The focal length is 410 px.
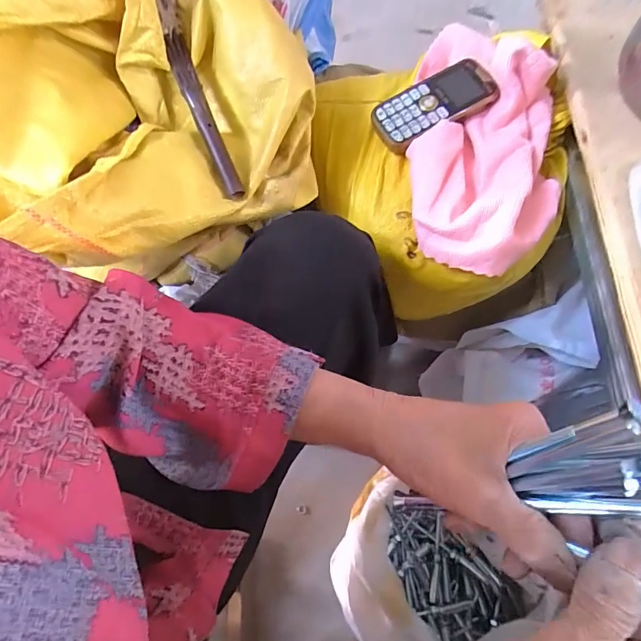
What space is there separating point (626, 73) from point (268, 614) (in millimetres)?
815

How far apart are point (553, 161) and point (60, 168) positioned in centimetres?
51.1

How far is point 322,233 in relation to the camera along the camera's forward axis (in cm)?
36.4

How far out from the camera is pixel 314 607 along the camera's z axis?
2.079 feet

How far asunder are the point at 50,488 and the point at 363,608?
0.445 meters

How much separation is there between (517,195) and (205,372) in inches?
12.82

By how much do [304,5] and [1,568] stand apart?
2.725 ft

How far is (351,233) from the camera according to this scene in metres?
0.365

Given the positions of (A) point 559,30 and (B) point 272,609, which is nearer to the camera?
(A) point 559,30

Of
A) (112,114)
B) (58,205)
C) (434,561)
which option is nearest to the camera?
(58,205)

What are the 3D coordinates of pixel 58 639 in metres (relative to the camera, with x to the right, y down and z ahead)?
(-0.112, 0.136, 0.177)

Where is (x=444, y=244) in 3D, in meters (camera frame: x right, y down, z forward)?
(0.125, -0.077, 0.416)

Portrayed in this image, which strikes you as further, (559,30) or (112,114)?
(559,30)

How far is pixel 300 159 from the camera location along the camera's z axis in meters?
0.420

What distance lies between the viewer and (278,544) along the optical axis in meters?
0.654

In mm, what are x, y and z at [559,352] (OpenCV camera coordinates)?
(269, 36, 466)

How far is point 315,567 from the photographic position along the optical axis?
65.5 centimetres

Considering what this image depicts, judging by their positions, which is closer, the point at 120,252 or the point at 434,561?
the point at 120,252

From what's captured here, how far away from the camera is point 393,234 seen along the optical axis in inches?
17.26

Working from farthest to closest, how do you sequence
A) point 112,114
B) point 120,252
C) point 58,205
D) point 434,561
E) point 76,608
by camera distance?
point 434,561 > point 112,114 > point 120,252 > point 58,205 > point 76,608

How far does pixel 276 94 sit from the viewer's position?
1.257 feet

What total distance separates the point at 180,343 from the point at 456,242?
0.926 ft

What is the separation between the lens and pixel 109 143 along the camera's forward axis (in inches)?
14.71
